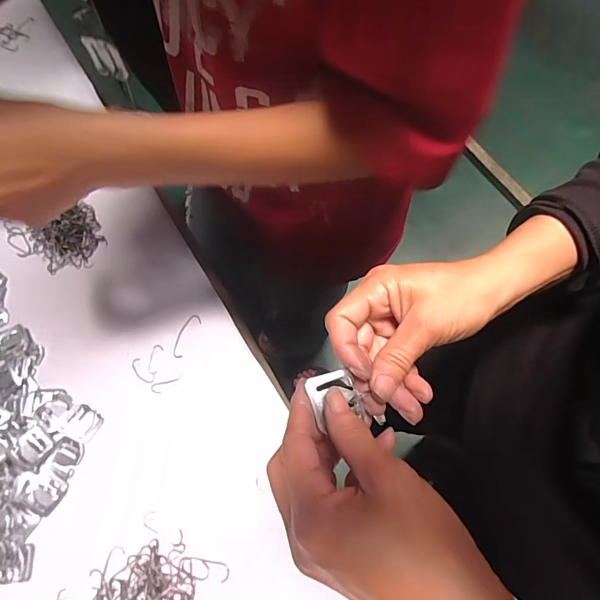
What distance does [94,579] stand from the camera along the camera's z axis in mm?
361

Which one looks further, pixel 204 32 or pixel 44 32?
pixel 44 32

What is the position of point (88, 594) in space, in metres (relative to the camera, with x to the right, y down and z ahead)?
(-0.187, 0.261, 0.357)

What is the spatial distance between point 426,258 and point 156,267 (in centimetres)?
94.5

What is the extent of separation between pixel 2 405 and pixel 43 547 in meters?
0.141

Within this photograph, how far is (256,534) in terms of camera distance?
365mm

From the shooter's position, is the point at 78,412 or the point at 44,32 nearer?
the point at 78,412

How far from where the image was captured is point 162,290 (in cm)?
45.4

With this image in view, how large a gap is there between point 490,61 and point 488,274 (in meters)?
0.113

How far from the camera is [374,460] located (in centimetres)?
19.0

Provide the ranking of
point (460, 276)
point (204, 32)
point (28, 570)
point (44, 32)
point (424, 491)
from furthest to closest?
point (44, 32)
point (28, 570)
point (204, 32)
point (460, 276)
point (424, 491)

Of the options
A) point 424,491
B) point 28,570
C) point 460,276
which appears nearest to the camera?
point 424,491

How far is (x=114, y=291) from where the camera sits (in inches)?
17.98

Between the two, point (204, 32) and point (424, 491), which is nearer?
point (424, 491)

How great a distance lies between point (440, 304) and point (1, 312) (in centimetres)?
47.1

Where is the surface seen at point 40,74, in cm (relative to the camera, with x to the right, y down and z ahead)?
(-38.0, -33.1, 59.0)

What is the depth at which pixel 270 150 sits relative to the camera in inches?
10.54

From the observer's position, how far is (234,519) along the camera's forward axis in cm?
37.1

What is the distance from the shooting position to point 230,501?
37.9cm

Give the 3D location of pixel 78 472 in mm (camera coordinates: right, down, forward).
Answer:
(-217, 169, 394)

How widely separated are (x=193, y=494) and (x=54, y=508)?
132 mm

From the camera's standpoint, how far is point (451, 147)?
24.2cm

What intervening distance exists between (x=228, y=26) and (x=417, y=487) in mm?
297
